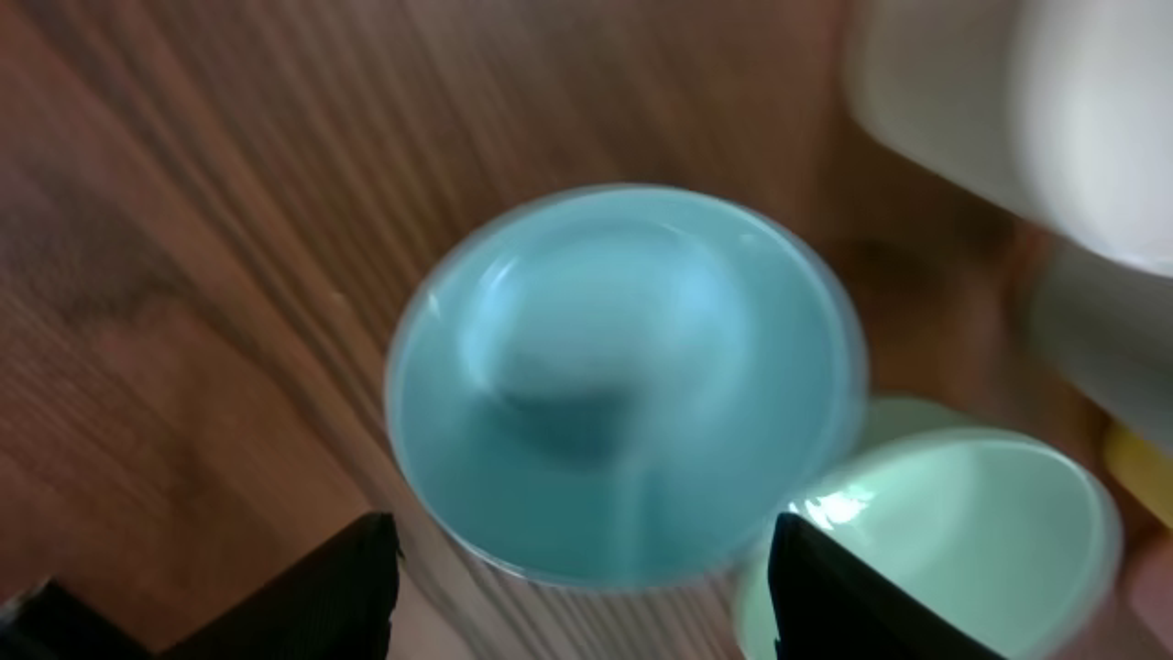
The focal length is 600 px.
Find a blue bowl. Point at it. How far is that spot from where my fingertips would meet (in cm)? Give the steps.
Where the fingertips would meet: at (583, 542), depth ≈ 9.5 cm
Blue bowl: at (624, 384), depth ≈ 20.3 cm
Ahead = object depth - fingertip depth = 20.3 - 9.5 = 10.8 cm
Right of the fingertips ≈ 1.3 cm
Down from the fingertips ≈ -1.6 cm
Distance = sqrt(ahead^2 + right^2 + down^2) = sqrt(10.8^2 + 1.3^2 + (-1.6)^2) = 11.0 cm
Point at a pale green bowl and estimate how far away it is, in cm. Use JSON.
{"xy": [953, 532], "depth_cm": 23.5}
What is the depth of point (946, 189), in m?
0.19
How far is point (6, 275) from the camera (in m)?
0.18
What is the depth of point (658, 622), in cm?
25.5
